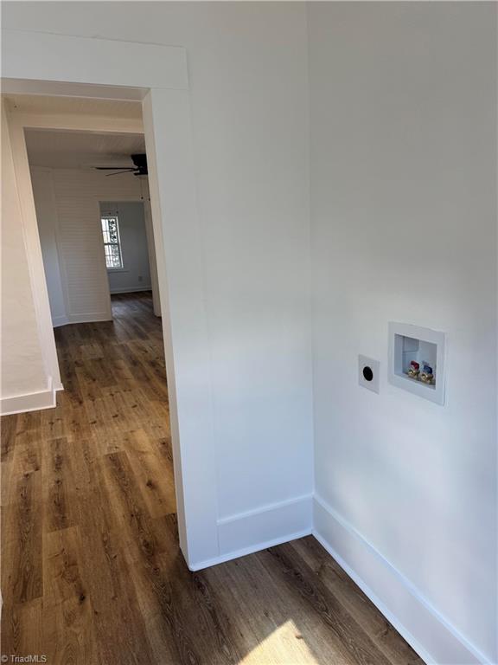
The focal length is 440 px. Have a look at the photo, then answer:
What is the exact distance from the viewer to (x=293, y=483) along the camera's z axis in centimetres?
209

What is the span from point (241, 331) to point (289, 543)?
1.08 metres

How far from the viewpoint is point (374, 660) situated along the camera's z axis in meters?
1.47

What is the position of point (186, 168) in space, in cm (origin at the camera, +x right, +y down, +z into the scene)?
(-23, -60, 160)

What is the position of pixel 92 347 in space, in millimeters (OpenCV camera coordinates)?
(-2161, 208, 5992)

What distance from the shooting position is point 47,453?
10.1 ft

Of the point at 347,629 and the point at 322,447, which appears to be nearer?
the point at 347,629

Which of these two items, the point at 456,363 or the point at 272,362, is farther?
the point at 272,362

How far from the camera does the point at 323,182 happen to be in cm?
174

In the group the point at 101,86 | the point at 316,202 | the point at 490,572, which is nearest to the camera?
the point at 490,572

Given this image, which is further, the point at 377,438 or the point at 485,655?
the point at 377,438

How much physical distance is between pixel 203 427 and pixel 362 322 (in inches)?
30.6

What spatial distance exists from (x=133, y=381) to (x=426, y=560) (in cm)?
364

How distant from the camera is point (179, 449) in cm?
182

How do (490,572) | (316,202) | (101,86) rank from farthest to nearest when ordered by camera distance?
1. (316,202)
2. (101,86)
3. (490,572)

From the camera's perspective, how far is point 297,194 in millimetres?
1821

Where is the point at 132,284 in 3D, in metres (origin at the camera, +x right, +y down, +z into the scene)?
(-3.05, -1.26, 11.41)

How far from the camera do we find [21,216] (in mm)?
3543

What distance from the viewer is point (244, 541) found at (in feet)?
6.64

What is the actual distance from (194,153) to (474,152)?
3.12 feet

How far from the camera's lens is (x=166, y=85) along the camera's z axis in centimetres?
152

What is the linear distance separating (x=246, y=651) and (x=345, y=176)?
175 centimetres

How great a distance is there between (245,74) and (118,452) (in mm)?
2475
